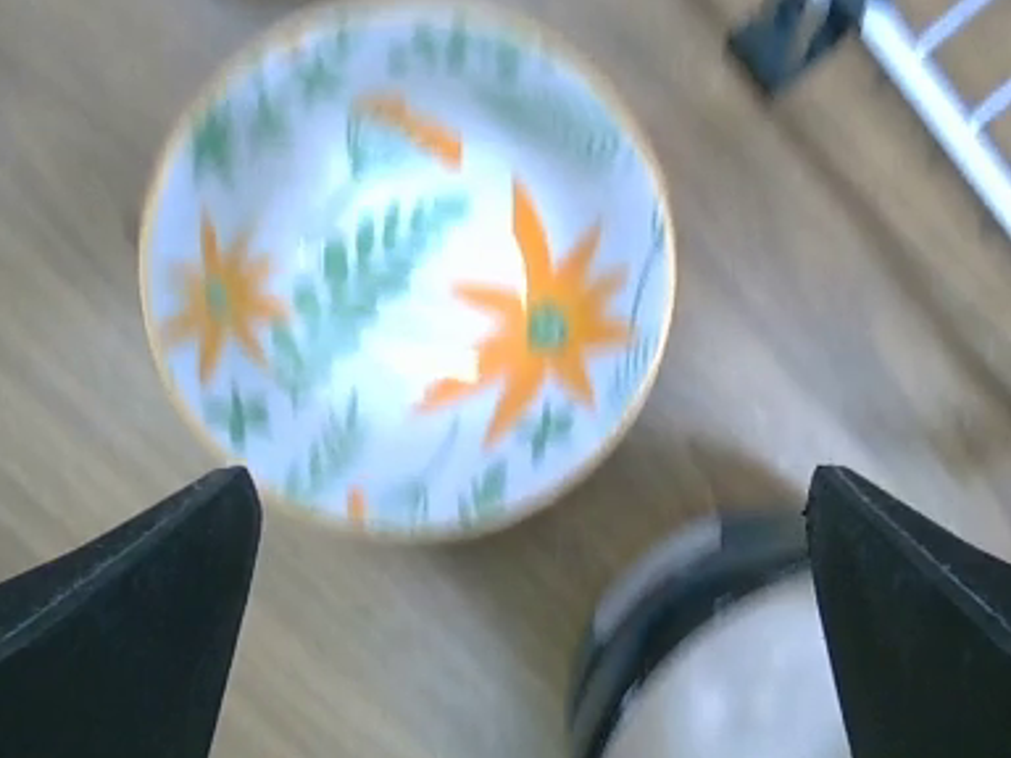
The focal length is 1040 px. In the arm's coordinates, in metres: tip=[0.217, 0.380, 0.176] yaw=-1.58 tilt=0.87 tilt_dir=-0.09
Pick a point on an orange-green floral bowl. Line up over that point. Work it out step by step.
Orange-green floral bowl: pixel (409, 246)
Spot straight below the gripper: (507, 433)
Gap right in the picture ≈ -0.024 m
Gap up in the picture ≈ 0.050 m
Picture right, in the arm's axes = (cos(yaw), sin(yaw)) = (cos(-1.58), sin(-1.58)) = (-0.009, -1.000)
Picture up, in the arm's axes = (-sin(yaw), cos(yaw)) = (1.000, -0.009)
Move = gap right × picture right + gap up × picture up = -0.024 × (-0.009, -1.000) + 0.050 × (1.000, -0.009) = (0.050, 0.024) m
Target = tip + move = (0.217, 0.380) + (0.050, 0.024) = (0.267, 0.404) m
Length of the move = √(0.050² + 0.024²) = 0.055 m
Already lined up (within 0.02 m)? 0.055 ≥ 0.02, so no
